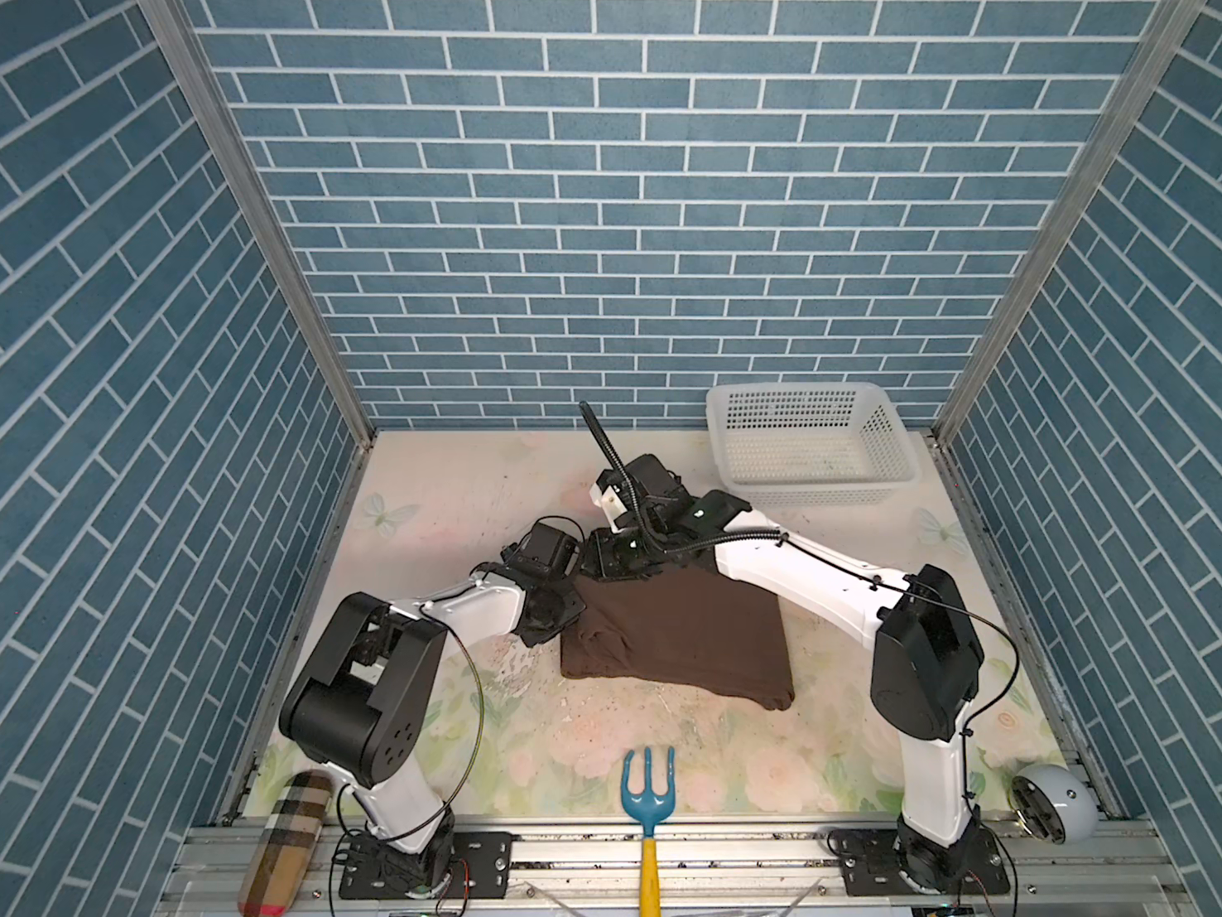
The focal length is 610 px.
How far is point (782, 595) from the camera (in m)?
0.583
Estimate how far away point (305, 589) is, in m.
1.059
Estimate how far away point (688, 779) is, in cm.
82.3
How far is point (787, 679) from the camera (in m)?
0.884
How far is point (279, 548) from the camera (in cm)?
98.5
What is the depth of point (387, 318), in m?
1.073
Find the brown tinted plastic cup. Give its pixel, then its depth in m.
(284, 851), 0.734 m
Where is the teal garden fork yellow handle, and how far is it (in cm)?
(649, 807), 79.8 cm
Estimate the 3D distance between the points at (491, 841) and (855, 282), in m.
0.993
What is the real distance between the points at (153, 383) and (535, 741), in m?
0.657
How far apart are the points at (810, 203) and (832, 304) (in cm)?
18.7
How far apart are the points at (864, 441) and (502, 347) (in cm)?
71.5
